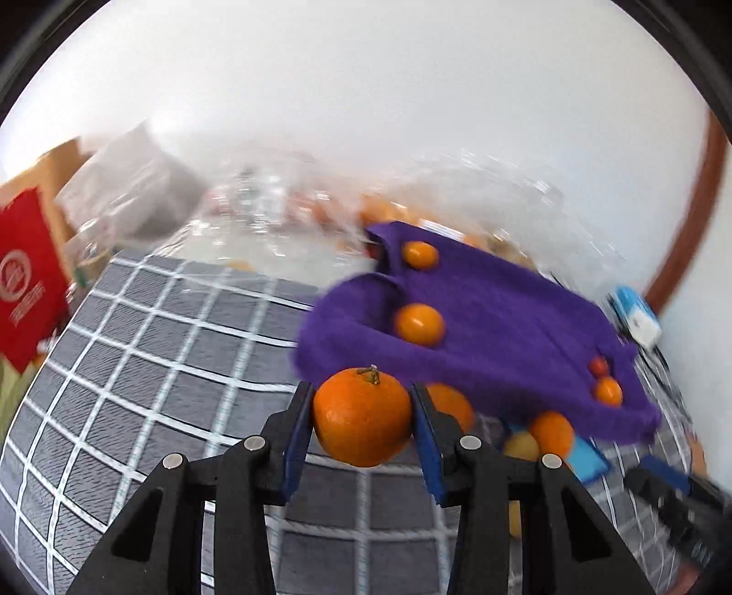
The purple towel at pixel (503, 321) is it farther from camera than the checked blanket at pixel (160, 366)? yes
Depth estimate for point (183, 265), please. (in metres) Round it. 0.21
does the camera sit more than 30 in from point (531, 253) no
